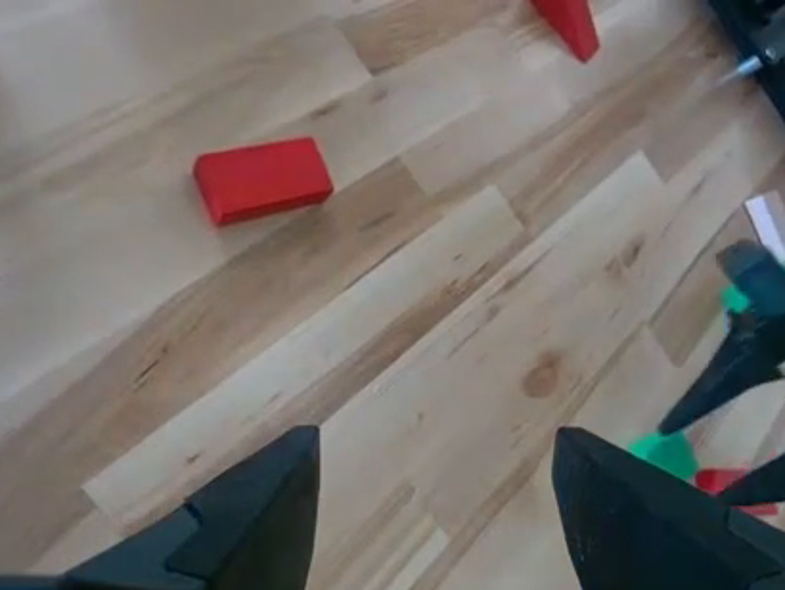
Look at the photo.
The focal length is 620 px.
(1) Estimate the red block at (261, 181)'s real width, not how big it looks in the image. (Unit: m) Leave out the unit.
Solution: 0.033
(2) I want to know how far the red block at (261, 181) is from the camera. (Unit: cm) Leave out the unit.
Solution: 29.5
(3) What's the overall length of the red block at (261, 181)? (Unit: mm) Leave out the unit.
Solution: 64
